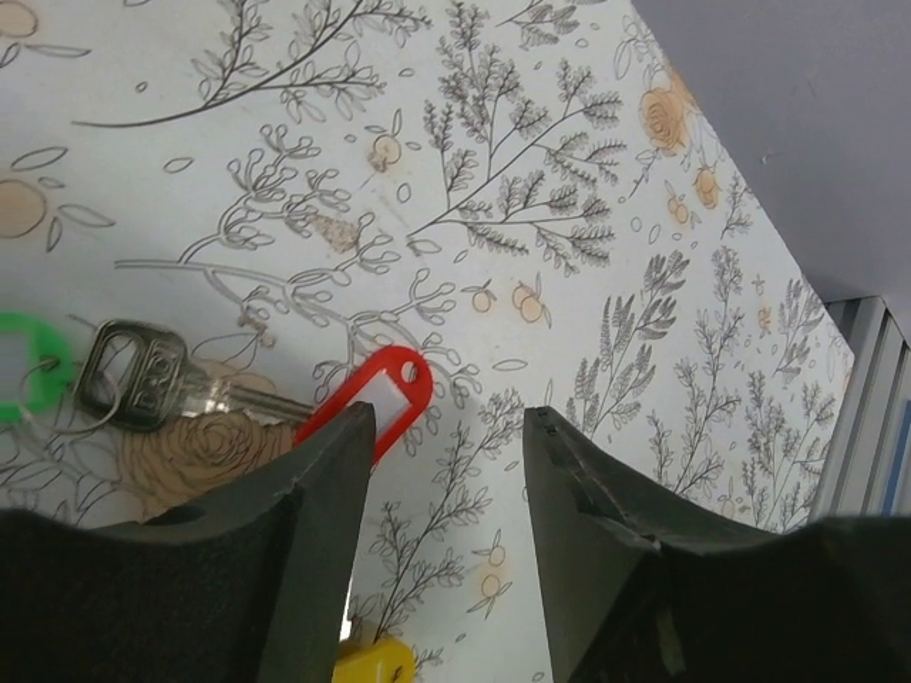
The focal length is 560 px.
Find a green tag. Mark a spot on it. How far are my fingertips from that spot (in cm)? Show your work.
Where the fingertips would meet: at (445, 418), depth ≈ 14.9 cm
Green tag: at (30, 342), depth ≈ 11.5 cm
Ahead = object depth - fingertip depth = 11.5 - 14.9 = -3.4 cm
Right of the fingertips ≈ -8.6 cm
Down from the fingertips ≈ -2.0 cm
Distance = sqrt(ahead^2 + right^2 + down^2) = sqrt((-3.4)^2 + (-8.6)^2 + (-2.0)^2) = 9.5 cm
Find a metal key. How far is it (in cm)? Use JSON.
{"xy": [162, 387], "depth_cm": 12.8}
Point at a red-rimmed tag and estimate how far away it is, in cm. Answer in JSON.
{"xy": [387, 366], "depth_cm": 15.8}
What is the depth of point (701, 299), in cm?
24.4
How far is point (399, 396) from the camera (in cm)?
15.9
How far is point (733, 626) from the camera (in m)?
0.046
